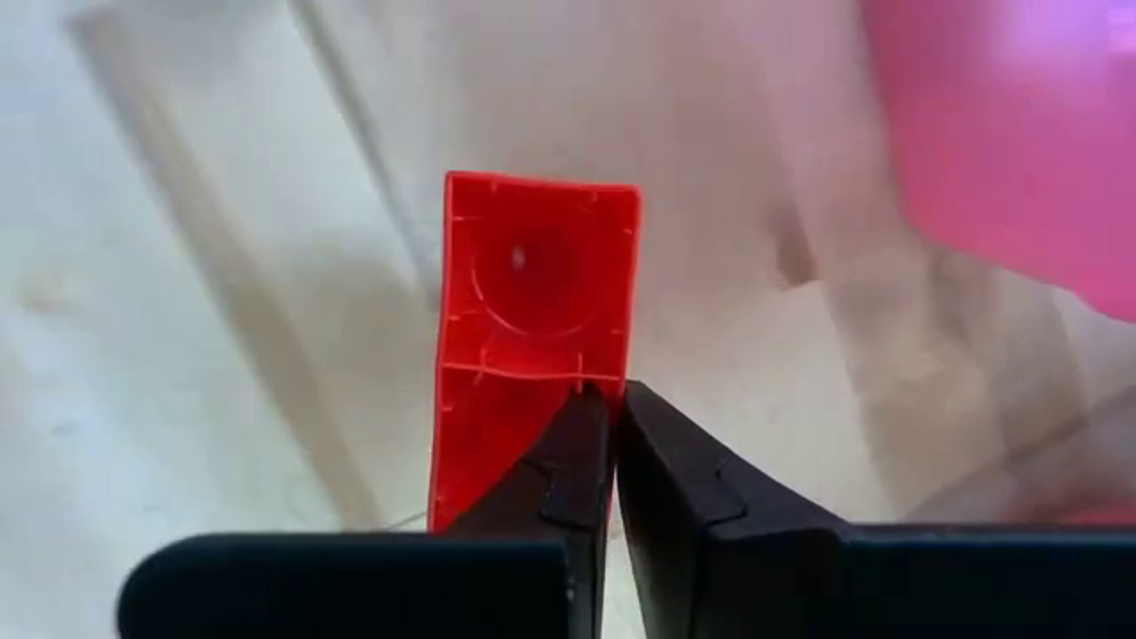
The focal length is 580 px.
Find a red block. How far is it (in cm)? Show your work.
Position in the image: (542, 236)
Opposite edges: (439, 350), (625, 361)
Size in the image = sqrt((625 - 439)**2 + (361 - 350)**2) = 186 px
Actual size ~ 3.2 cm
Depth = focal length * actual size / size in the image = 580 * 3.2 / 186 = 10.0 cm
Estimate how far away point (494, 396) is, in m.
0.101
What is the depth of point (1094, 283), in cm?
9.3
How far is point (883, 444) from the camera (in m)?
0.153
